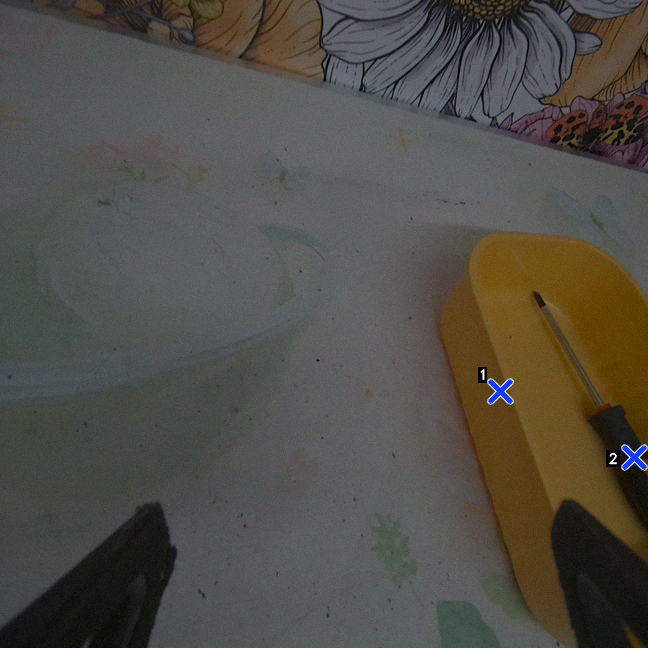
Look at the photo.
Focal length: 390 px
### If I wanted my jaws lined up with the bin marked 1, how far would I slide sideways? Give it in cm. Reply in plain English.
Around 8.4 cm right.

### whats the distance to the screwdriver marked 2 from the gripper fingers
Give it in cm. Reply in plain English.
Around 28.6 cm, I'd say.

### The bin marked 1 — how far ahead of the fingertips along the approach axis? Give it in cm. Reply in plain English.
Around 12.5 cm to go.

